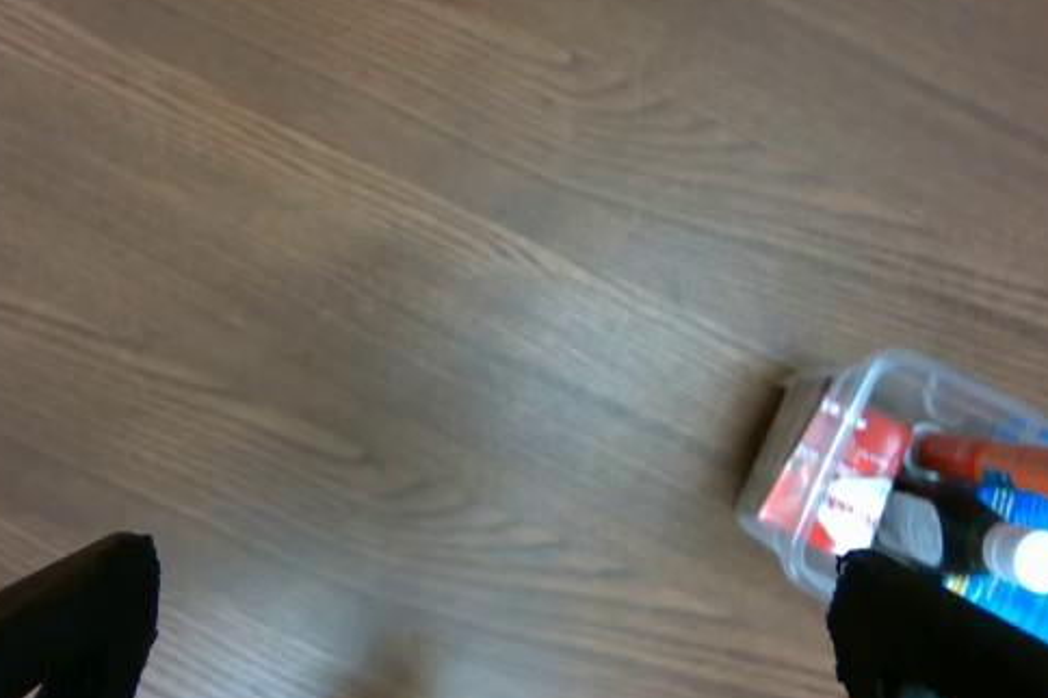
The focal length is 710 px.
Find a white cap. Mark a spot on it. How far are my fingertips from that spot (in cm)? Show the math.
Where the fingertips would meet: pixel (486, 574), depth ≈ 9.5 cm
White cap: pixel (1025, 551), depth ≈ 34.3 cm
Ahead = object depth - fingertip depth = 34.3 - 9.5 = 24.8 cm
Right of the fingertips ≈ 26.3 cm
Down from the fingertips ≈ 7.8 cm
Total distance = √(ahead² + right² + down²) = √(24.8² + 26.3² + 7.8²) = 37.0 cm
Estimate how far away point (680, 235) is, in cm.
45.2
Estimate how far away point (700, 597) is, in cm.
44.4
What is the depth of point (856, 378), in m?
0.373
